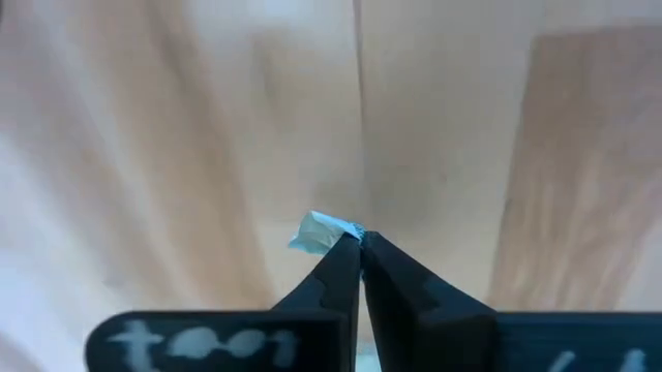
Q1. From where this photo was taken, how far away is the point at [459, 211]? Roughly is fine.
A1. Looks like 0.11 metres.

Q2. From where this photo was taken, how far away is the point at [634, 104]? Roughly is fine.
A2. Looks like 0.09 metres.

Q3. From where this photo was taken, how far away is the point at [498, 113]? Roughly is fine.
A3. Looks like 0.09 metres.

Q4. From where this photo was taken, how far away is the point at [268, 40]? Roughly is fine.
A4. Looks like 0.09 metres.

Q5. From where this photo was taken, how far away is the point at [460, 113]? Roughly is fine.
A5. Looks like 0.09 metres.

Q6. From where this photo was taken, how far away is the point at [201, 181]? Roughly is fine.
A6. Looks like 0.12 metres.

